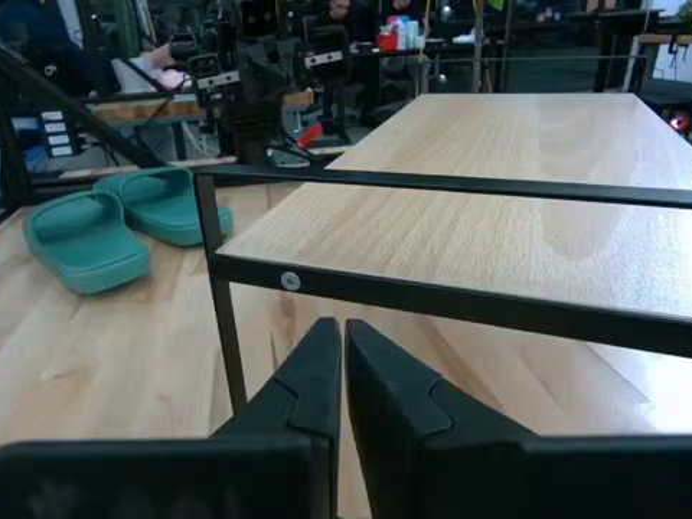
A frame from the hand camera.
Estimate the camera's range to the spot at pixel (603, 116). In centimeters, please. Approximately 36.7 cm.
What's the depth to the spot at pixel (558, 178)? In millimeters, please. Approximately 251 mm.
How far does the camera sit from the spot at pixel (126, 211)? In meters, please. Approximately 0.570 m.
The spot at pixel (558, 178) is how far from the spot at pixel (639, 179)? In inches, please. Approximately 1.4 in.
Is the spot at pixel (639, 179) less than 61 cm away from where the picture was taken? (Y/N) Y.
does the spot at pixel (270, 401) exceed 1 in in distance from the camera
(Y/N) Y.
